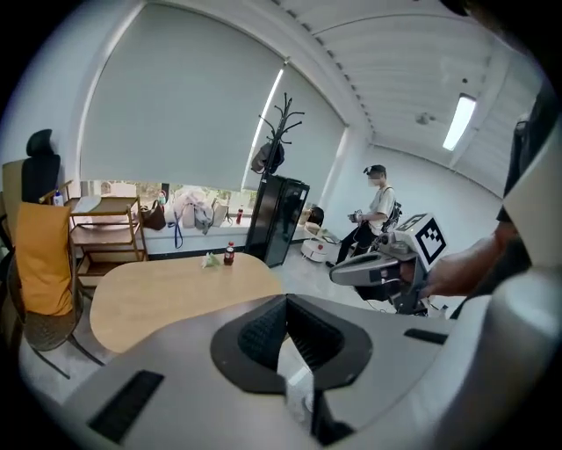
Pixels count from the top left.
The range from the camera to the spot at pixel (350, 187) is 282 cm.
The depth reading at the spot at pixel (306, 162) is 195 cm.
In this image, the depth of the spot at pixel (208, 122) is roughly 99 cm.
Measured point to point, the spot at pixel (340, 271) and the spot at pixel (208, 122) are 156 cm apart.
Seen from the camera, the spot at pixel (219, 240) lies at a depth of 142 cm.
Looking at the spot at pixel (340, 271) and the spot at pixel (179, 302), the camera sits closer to the spot at pixel (340, 271).
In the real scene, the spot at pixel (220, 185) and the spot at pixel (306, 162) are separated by 134 cm, point to point.
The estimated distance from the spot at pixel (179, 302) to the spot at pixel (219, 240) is 102 cm.
